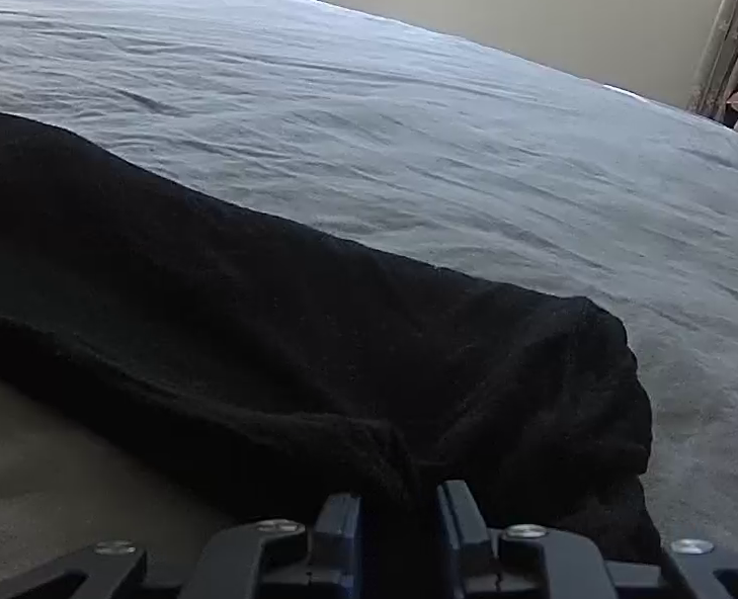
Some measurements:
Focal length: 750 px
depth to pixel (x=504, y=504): 15.2 cm
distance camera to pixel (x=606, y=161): 70.5 cm
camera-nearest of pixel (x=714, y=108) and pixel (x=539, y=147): pixel (x=539, y=147)
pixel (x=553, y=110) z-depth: 96.0 cm
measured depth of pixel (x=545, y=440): 16.2 cm
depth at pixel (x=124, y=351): 17.7 cm
